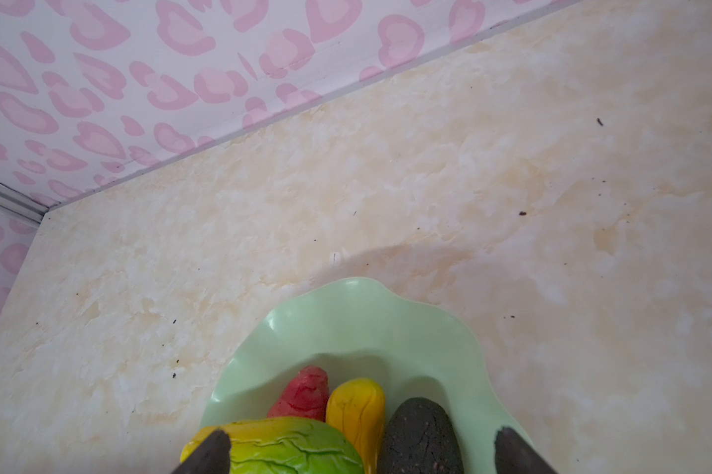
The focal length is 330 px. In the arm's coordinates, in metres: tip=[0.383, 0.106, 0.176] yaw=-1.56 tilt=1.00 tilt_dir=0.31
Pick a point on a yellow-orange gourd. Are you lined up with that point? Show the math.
Yellow-orange gourd: at (357, 407)
Spot straight below the gripper: (442, 443)
Offset right in the picture ≈ -0.053 m
Offset up in the picture ≈ 0.020 m
Picture right, in the arm's axes = (cos(yaw), sin(yaw)) = (cos(-1.56), sin(-1.56)) = (0.011, -1.000)
Picture up, in the arm's axes = (-sin(yaw), cos(yaw)) = (1.000, 0.011)
Move = offset right * picture right + offset up * picture up = -0.053 * (0.011, -1.000) + 0.020 * (1.000, 0.011) = (0.019, 0.053) m
Goal = tip + move = (0.383, 0.106) + (0.019, 0.053) = (0.402, 0.159) m
Length of the move = sqrt(0.019^2 + 0.053^2) = 0.056 m
Lined up (within 0.02 m)? 0.056 >= 0.02, so no
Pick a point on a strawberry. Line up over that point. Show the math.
Strawberry: at (305, 393)
Spot straight below the gripper: (442, 443)
Offset right in the picture ≈ -0.093 m
Offset up in the picture ≈ 0.030 m
Picture right, in the arm's axes = (cos(yaw), sin(yaw)) = (cos(-1.56), sin(-1.56)) = (0.011, -1.000)
Picture up, in the arm's axes = (-sin(yaw), cos(yaw)) = (1.000, 0.011)
Move = offset right * picture right + offset up * picture up = -0.093 * (0.011, -1.000) + 0.030 * (1.000, 0.011) = (0.029, 0.093) m
Goal = tip + move = (0.383, 0.106) + (0.029, 0.093) = (0.412, 0.199) m
Length of the move = sqrt(0.029^2 + 0.093^2) = 0.097 m
Lined up before the move (within 0.02 m)? 0.097 >= 0.02, so no
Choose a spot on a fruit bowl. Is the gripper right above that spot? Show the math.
Fruit bowl: at (349, 315)
Spot straight below the gripper: (442, 443)
Offset right in the picture ≈ -0.057 m
Offset up in the picture ≈ 0.079 m
Picture right, in the arm's axes = (cos(yaw), sin(yaw)) = (cos(-1.56), sin(-1.56)) = (0.011, -1.000)
Picture up, in the arm's axes = (-sin(yaw), cos(yaw)) = (1.000, 0.011)
Move = offset right * picture right + offset up * picture up = -0.057 * (0.011, -1.000) + 0.079 * (1.000, 0.011) = (0.078, 0.058) m
Goal = tip + move = (0.383, 0.106) + (0.078, 0.058) = (0.461, 0.164) m
Length of the move = sqrt(0.078^2 + 0.058^2) = 0.097 m
Lined up (within 0.02 m)? 0.097 >= 0.02, so no
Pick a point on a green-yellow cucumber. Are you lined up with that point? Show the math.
Green-yellow cucumber: at (292, 469)
Spot straight below the gripper: (442, 443)
Offset right in the picture ≈ -0.071 m
Offset up in the picture ≈ -0.011 m
Picture right, in the arm's axes = (cos(yaw), sin(yaw)) = (cos(-1.56), sin(-1.56)) = (0.011, -1.000)
Picture up, in the arm's axes = (-sin(yaw), cos(yaw)) = (1.000, 0.011)
Move = offset right * picture right + offset up * picture up = -0.071 * (0.011, -1.000) + (-0.011) * (1.000, 0.011) = (-0.012, 0.071) m
Goal = tip + move = (0.383, 0.106) + (-0.012, 0.071) = (0.371, 0.177) m
Length of the move = sqrt((-0.012)^2 + 0.071^2) = 0.072 m
Lined up (within 0.02 m)? 0.072 >= 0.02, so no
